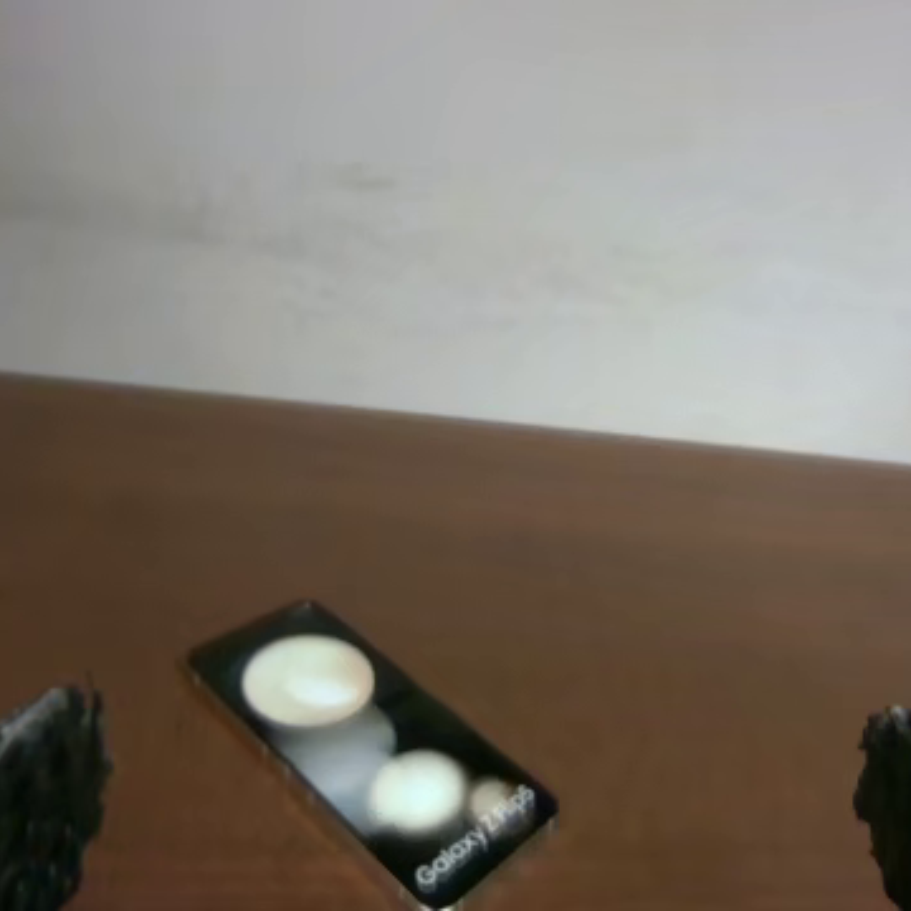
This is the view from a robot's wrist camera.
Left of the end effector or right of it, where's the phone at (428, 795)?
Left
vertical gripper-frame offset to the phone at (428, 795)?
182 millimeters down
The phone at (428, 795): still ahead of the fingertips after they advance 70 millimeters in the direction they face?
Yes
